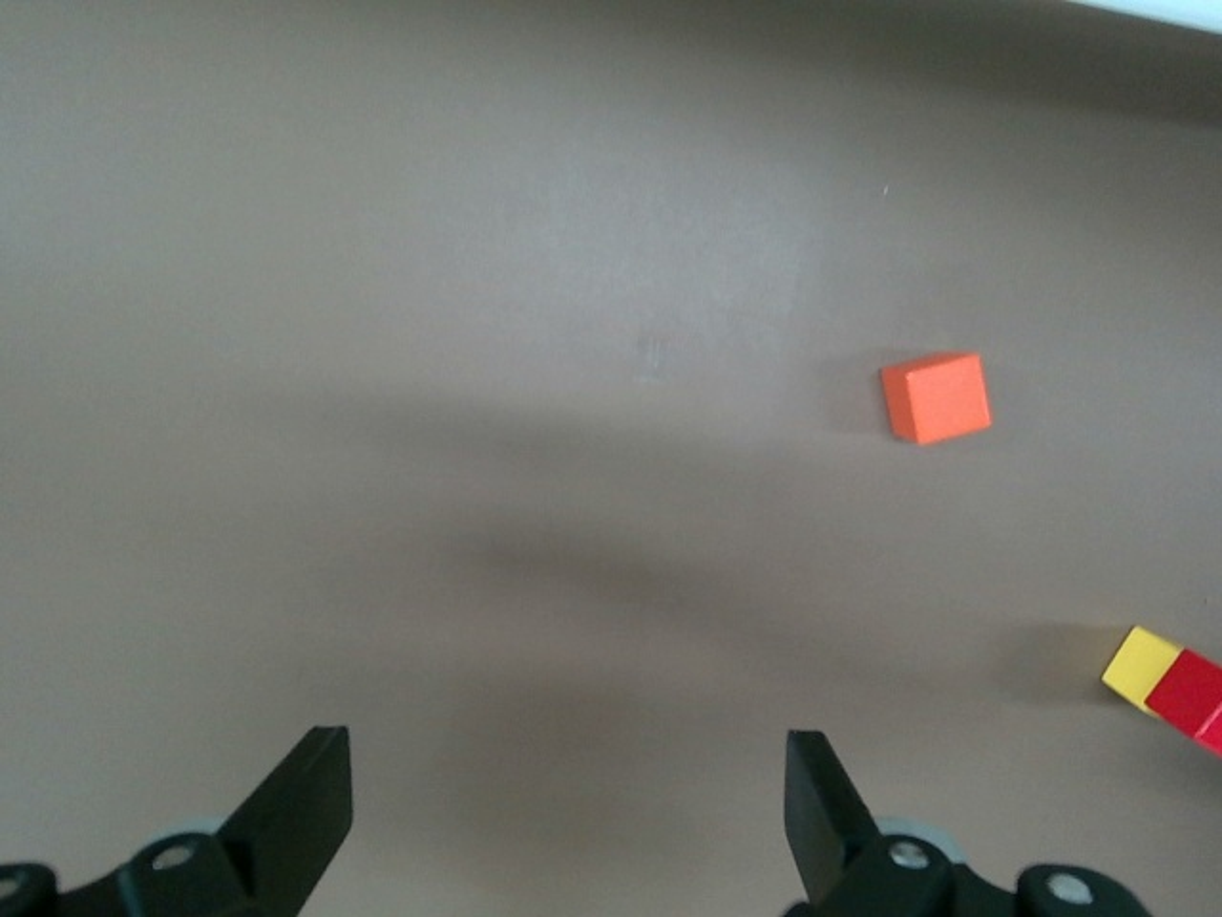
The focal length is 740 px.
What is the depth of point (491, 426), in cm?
53.0
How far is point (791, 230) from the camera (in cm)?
50.5
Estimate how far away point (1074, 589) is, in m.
0.554
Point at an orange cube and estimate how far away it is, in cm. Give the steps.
Pixel: (938, 398)
Opposite edges: (887, 408), (986, 388)
Apparent size = √((986 - 887)² + (408 - 388)²) = 101 px
Physical size ≈ 6.4 cm
Distance from the camera = focal length × physical size / apparent size = 740 × 6.4 / 101 = 46.9 cm
